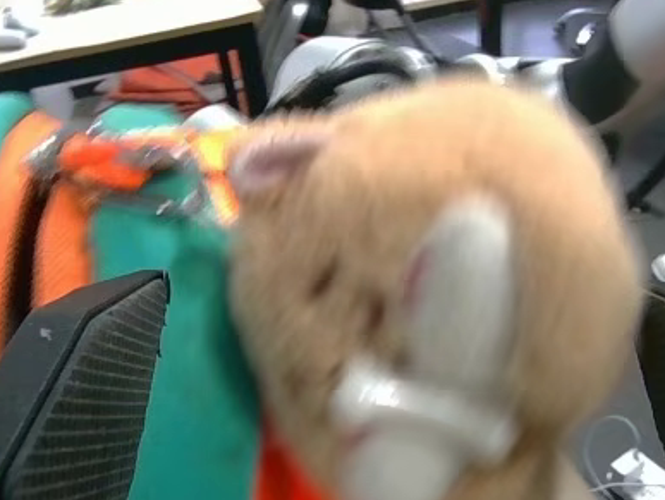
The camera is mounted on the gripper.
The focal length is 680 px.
Operator: Tell me the distance between the camera and the surface at (530, 279). Measure in millimetres.
Robot: 88
Operator: Which is more close to camera, the surface at (100, 428) or the surface at (332, 382)?
Robot: surface at (100, 428)
Operator: The surface at (153, 378) is how far from the camera in millimetres?
Robot: 102
Operator: Say the depth of the surface at (48, 145). Measure in millimetres.
Robot: 140
Operator: How far back from the lens is the surface at (543, 394) in millimetres?
Robot: 87
Operator: i need the depth for the surface at (6, 109)
Measure in millimetres.
Robot: 158
